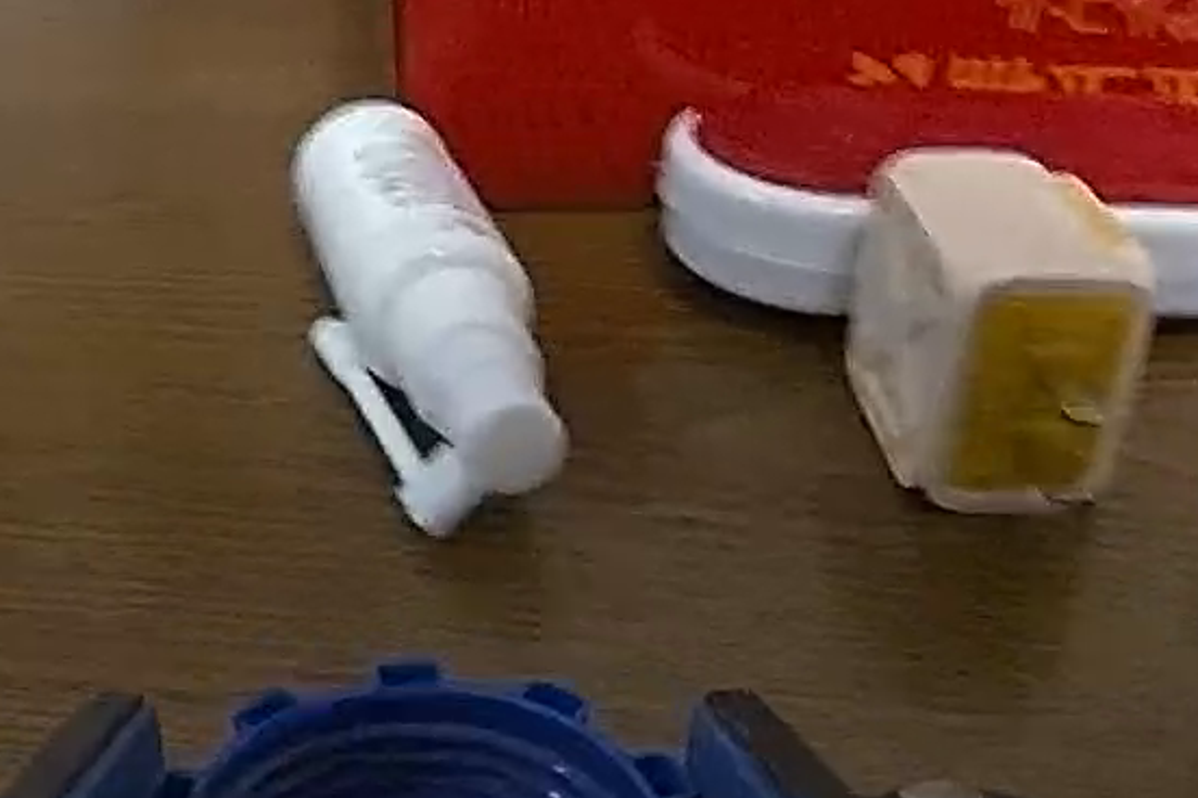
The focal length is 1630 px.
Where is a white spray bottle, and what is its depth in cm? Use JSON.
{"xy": [424, 324], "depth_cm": 23.5}
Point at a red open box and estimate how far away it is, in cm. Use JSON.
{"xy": [1047, 14], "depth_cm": 29.6}
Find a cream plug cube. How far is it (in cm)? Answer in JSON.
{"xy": [995, 324], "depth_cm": 21.0}
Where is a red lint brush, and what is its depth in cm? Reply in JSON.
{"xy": [784, 146], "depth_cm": 27.5}
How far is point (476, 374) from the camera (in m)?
0.23
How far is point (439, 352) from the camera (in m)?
0.23
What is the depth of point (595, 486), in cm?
23.5
